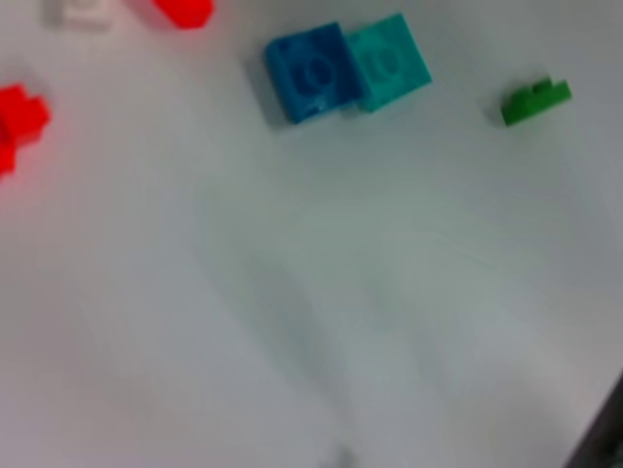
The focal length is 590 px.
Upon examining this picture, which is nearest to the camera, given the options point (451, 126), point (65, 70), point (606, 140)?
point (65, 70)

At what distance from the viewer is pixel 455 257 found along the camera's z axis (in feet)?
0.871

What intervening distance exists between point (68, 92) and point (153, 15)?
0.143 feet

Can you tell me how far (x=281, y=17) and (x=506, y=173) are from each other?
0.127m

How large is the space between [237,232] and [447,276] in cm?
9.9

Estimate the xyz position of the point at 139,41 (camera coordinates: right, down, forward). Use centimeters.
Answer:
(-6.0, -7.1, 21.6)

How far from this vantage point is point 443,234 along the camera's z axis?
0.264 m

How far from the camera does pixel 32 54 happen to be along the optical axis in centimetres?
20.1

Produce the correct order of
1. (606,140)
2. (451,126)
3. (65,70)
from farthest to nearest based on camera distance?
1. (606,140)
2. (451,126)
3. (65,70)

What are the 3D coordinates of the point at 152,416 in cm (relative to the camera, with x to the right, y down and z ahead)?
(-5.2, 6.1, 20.2)

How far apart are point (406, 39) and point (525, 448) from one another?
19.0 cm

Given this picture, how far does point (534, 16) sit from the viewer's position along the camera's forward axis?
299 mm

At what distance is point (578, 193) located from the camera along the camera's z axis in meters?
0.302

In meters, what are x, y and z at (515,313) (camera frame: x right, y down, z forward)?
(0.098, 0.035, 0.277)

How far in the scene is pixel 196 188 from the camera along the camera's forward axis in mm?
218

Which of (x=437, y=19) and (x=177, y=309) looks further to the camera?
(x=437, y=19)

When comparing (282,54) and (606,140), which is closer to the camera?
(282,54)

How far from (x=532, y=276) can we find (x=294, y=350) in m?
0.128

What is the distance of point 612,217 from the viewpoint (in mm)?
311

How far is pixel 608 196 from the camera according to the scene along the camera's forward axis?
310mm

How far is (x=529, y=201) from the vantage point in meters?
0.287

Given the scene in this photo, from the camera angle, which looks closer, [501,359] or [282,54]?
[282,54]

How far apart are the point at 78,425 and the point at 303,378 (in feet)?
0.264
